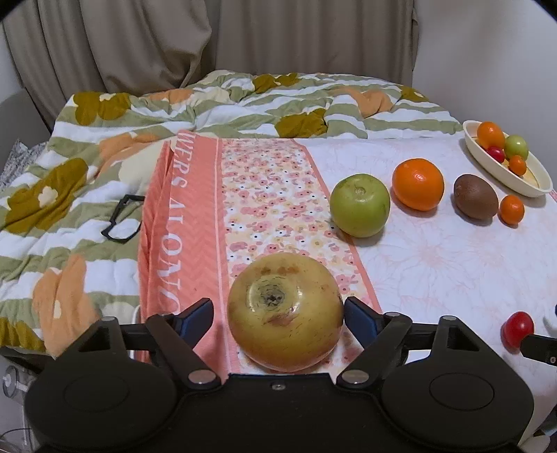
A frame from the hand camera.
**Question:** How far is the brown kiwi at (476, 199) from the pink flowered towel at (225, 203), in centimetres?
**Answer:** 26.5cm

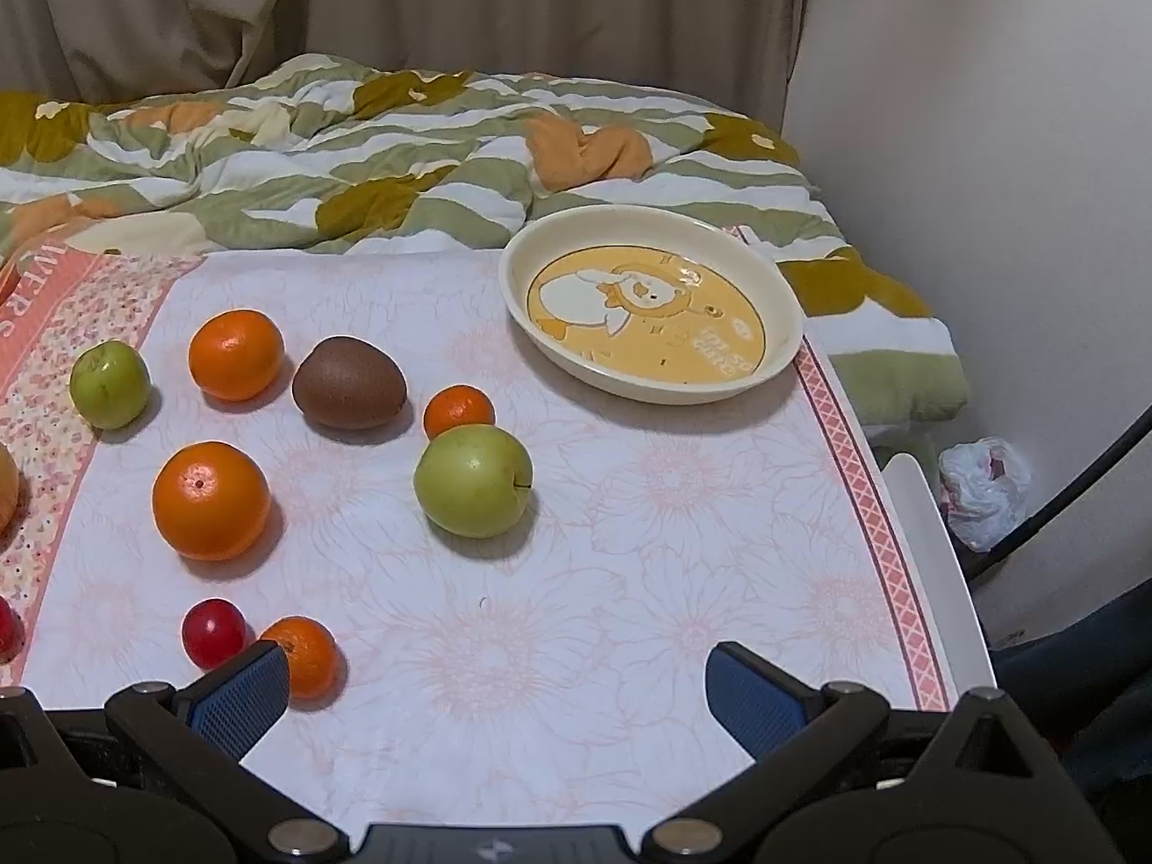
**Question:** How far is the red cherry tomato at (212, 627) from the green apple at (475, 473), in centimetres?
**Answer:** 13.6cm

